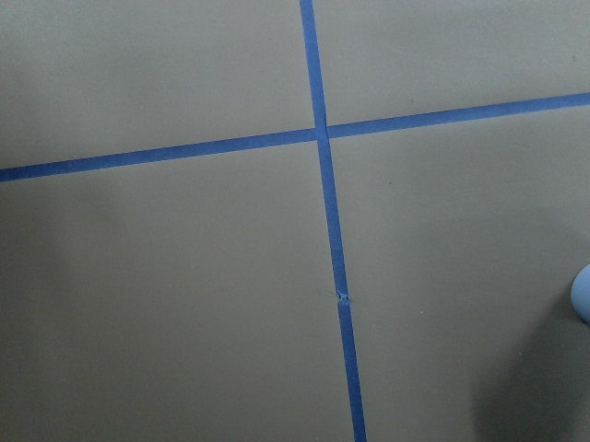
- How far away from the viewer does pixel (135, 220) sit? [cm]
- I'd say 34.6 cm.
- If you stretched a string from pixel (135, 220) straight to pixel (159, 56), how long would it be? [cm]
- 13.2 cm or so.
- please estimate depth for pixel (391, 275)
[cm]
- Approximately 34.9 cm.
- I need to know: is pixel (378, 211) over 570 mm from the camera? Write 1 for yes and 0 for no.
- 0
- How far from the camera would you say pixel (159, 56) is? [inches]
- About 13.4 in.
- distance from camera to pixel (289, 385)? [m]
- Depth: 0.353 m.
